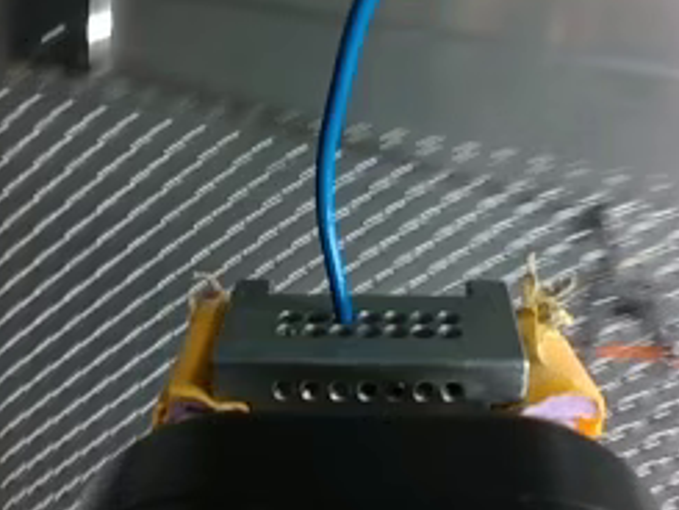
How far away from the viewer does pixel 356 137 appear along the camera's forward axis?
451 millimetres

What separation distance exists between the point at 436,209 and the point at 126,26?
0.196 m

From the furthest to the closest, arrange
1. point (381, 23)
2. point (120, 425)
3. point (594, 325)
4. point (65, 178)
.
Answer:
point (120, 425)
point (65, 178)
point (594, 325)
point (381, 23)

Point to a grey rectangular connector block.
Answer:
(364,350)

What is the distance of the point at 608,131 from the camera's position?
0.422 metres

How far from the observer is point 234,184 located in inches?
18.74

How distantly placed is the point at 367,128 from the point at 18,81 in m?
0.203

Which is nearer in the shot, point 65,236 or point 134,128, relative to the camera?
point 134,128

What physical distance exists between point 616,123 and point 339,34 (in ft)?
0.489

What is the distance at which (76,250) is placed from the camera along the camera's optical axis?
51.3cm

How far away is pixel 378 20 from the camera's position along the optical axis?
0.429 metres

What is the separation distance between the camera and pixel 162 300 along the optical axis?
0.512 meters

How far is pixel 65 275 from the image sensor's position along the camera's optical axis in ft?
1.710

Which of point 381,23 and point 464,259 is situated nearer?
point 381,23

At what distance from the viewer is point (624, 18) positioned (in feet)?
1.320

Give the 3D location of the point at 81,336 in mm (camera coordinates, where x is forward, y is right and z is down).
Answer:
(533, -164, 52)

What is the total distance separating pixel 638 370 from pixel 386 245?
0.158 m

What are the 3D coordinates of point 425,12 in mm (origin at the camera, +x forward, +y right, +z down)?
(422, 44, -122)
